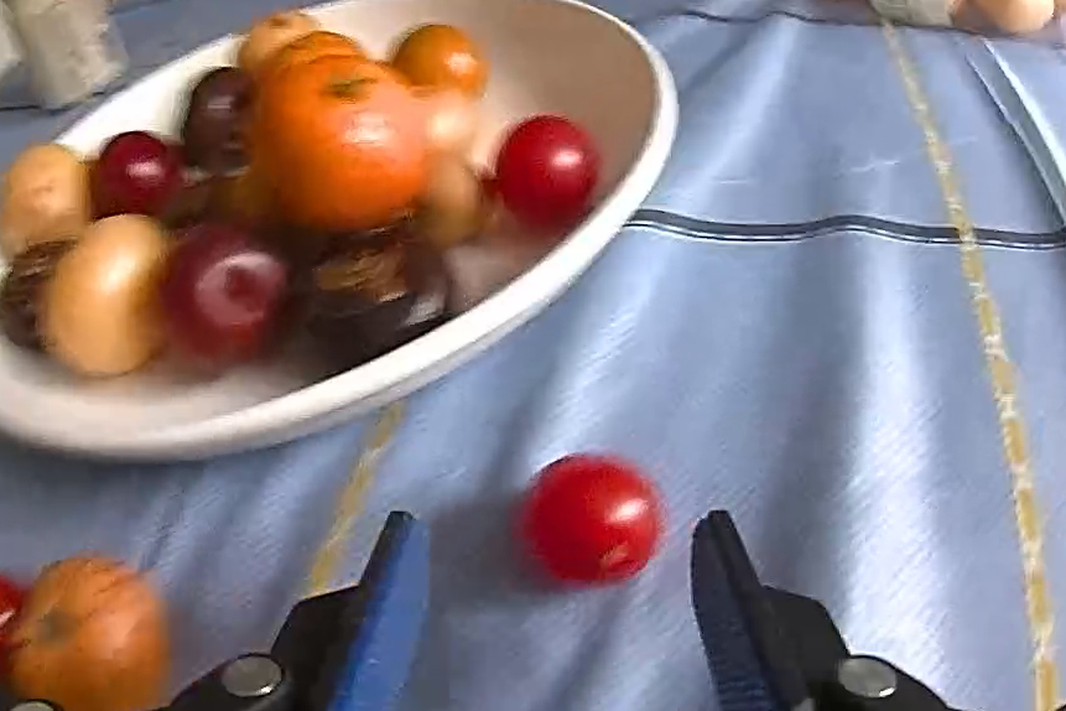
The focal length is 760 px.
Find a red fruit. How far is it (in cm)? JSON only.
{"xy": [138, 169], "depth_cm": 23.2}
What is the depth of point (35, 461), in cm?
19.3
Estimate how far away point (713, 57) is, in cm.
29.9
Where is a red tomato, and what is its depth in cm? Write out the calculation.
Position in the image: (592, 522)
Endpoints: (520, 519), (660, 519)
Span in pixels = 660 - 520 = 140 px
Physical span ≈ 2.7 cm
Distance from the camera = focal length × physical span / span in pixels = 760 × 2.7 / 140 = 14.7 cm
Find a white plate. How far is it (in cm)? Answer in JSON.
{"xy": [565, 57], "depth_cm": 26.9}
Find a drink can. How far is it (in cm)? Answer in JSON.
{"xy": [62, 24], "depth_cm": 36.5}
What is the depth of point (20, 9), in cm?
34.9
